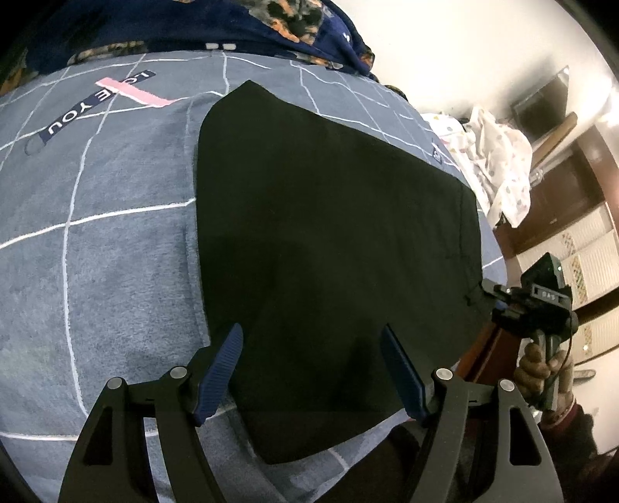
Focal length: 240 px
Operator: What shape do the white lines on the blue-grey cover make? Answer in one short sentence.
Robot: The white lines cross to make a grid of large squares or rectangles.
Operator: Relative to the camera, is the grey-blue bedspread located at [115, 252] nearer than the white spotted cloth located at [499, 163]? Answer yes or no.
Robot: Yes
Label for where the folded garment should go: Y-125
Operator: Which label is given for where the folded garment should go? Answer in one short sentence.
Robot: The folded garment should go to Y-125.
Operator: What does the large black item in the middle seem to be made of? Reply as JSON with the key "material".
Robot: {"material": "fabric"}
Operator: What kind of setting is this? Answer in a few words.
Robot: Indoors, in a bedroom
